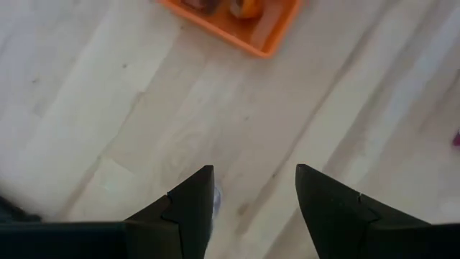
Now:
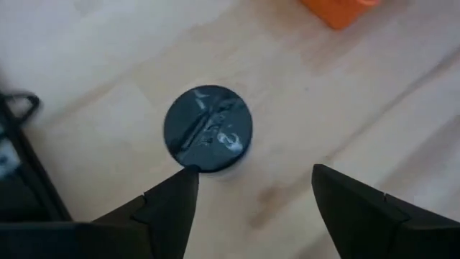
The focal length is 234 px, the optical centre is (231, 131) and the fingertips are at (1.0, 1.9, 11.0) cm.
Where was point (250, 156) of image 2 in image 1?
[221, 188]
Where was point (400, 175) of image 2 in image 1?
[334, 164]
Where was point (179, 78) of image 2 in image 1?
[145, 144]
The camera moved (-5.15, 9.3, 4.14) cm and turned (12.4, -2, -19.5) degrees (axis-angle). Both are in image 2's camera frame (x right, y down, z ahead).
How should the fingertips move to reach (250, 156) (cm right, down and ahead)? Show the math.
Match in image 1: (221, 188)
Lens distortion: small
Without the rotation = (221, 188) rotated by (-12.4, 2, 19.5) degrees = (200, 238)
Shift in y = 238 - 156 = 82 px
Pixels from centre = 238 - 131 = 107 px
Depth = (focal length × move down - pixels from centre × move ahead) / shift = (234 × 9.3 - 107 × 4.14) / 82 = (2176.2 - 442.98) / 82 = 1733.22 / 82 = 21.1 cm
Right of the camera = (x - centre x) × depth / focal length = (250 - 231) × 21.1 / 234 = 1.7 cm
Down from the camera = (y - centre y) × depth / focal length = (156 - 131) × 21.1 / 234 = 2.3 cm
From the fingertips = (right, down, depth) - fingertips = (1.7, 2.3, 21.1) - (1.0, 1.9, 11.0) = (0.7, 0.4, 10.1) cm
Is that point where the fingertips would close? no
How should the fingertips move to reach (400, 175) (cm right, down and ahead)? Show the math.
Match in image 1: (334, 164)
Lens distortion: small
Without the rotation = (334, 164) rotated by (-12.4, 2, 19.5) degrees = (324, 256)
Shift in y = 256 - 175 = 81 px
Pixels from centre = 256 - 131 = 125 px
Depth = (focal length × move down - pixels from centre × move ahead) / shift = (234 × 9.3 - 125 × 4.14) / 81 = (2176.2 - 517.5) / 81 = 1658.7 / 81 = 20.5 cm
Right of the camera ≈ 15.0 cm
Down from the camera ≈ 3.9 cm
From the fingertips = (right, down, depth) - fingertips = (15.0, 3.9, 20.5) - (1.0, 1.9, 11.0) = (14.0, 2.0, 9.5) cm
Is that point where the fingertips would close? no
